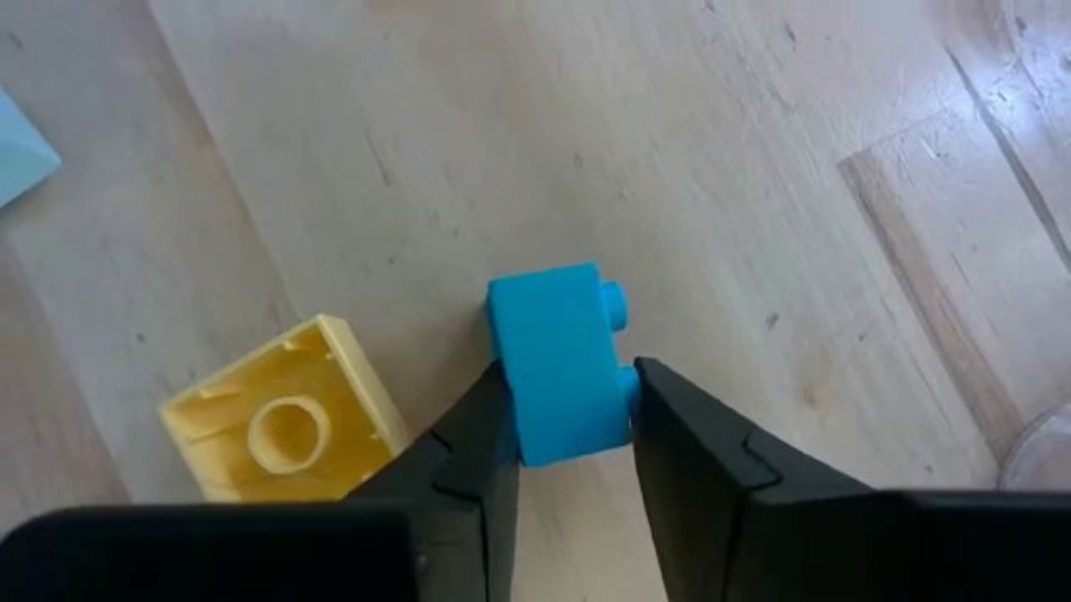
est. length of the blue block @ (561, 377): 3.2 centimeters
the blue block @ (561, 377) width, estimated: 1.9 centimeters
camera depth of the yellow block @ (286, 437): 9.8 centimeters
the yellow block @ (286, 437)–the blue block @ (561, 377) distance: 5.1 centimeters
